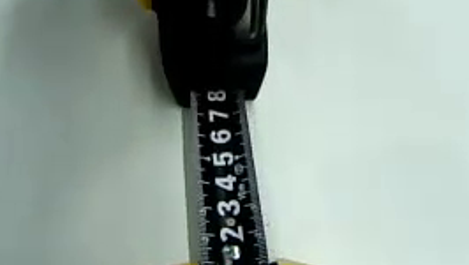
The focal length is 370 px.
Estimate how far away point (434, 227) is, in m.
0.132
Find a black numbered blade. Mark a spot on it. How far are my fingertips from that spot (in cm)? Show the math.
Where the fingertips would meet: pixel (237, 259), depth ≈ 12.5 cm
Black numbered blade: pixel (230, 216), depth ≈ 12.5 cm
Ahead = object depth - fingertip depth = 12.5 - 12.5 = 0.0 cm
Right of the fingertips ≈ -0.3 cm
Down from the fingertips ≈ -1.8 cm
Total distance = √(ahead² + right² + down²) = √(0.0² + (-0.3)² + (-1.8)²) = 1.8 cm
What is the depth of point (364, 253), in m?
0.128
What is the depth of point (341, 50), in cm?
18.9
